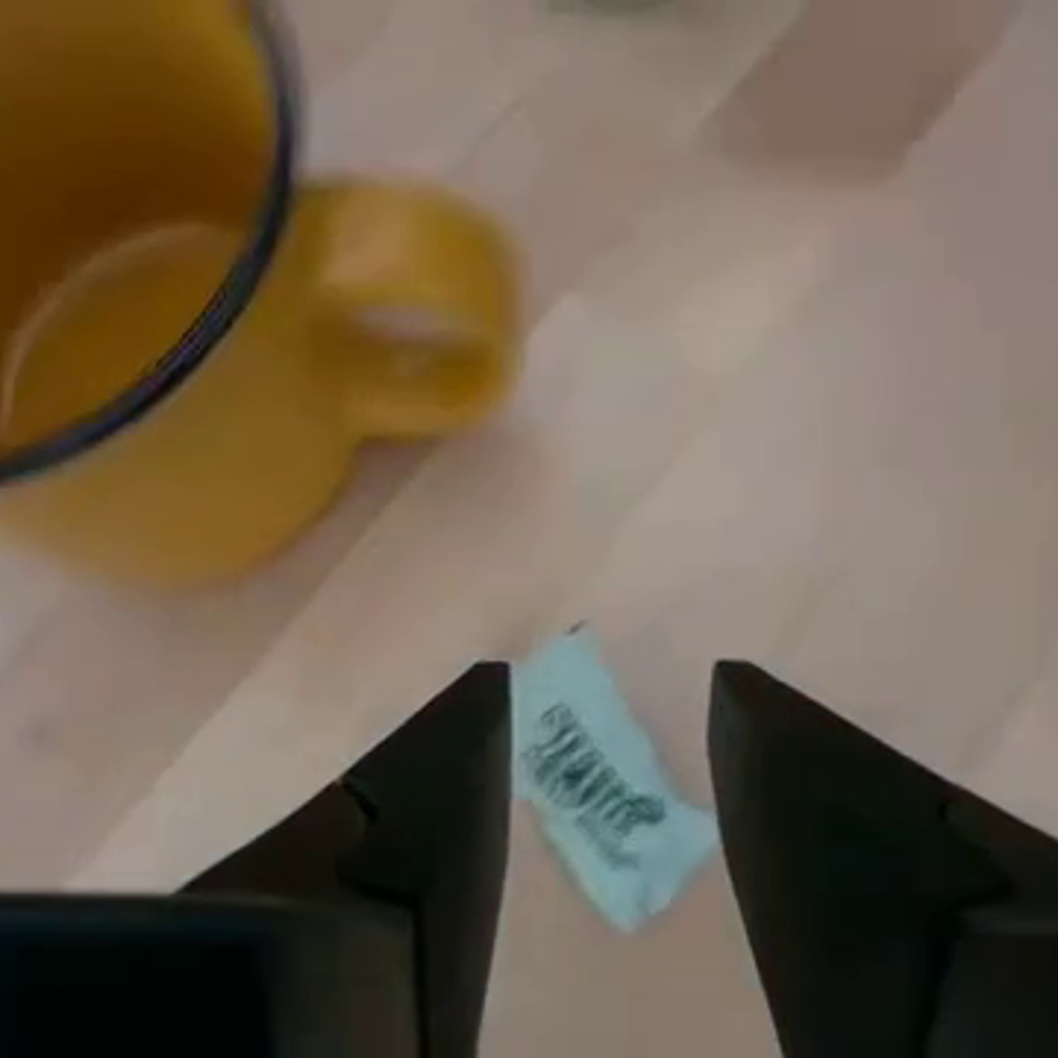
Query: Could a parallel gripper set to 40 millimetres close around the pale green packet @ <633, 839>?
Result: yes
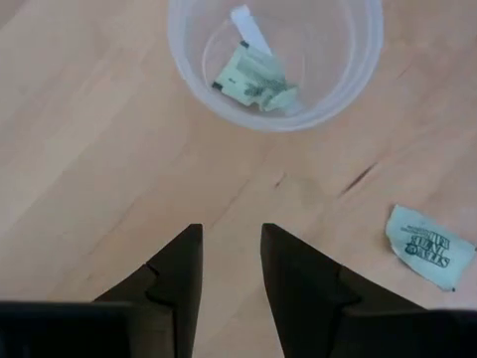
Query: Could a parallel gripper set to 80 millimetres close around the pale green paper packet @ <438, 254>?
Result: yes
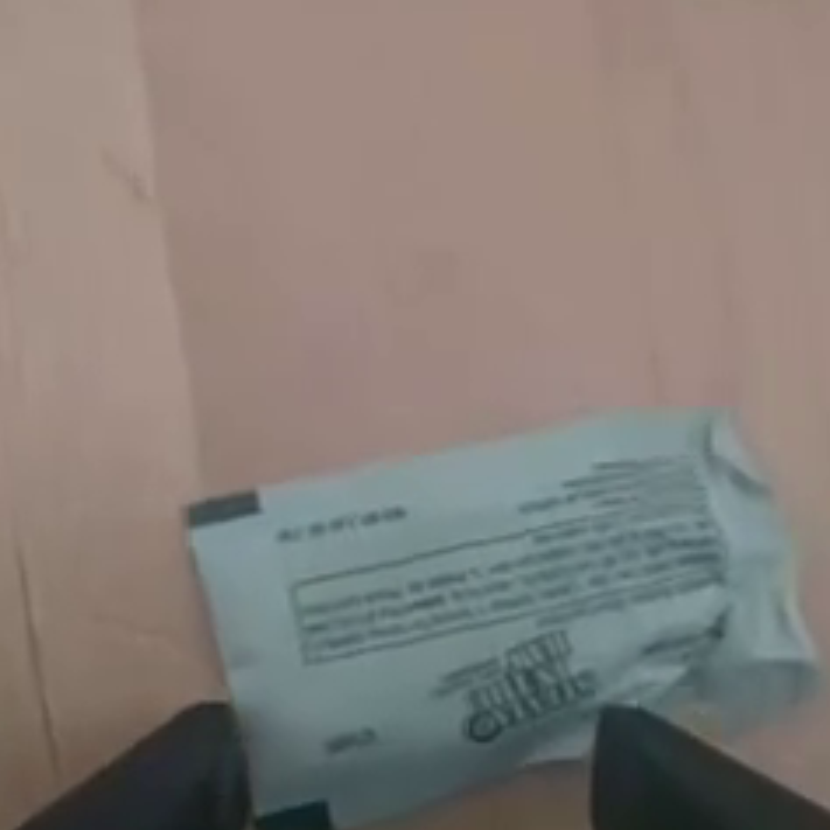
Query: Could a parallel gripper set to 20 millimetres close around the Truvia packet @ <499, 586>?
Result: no
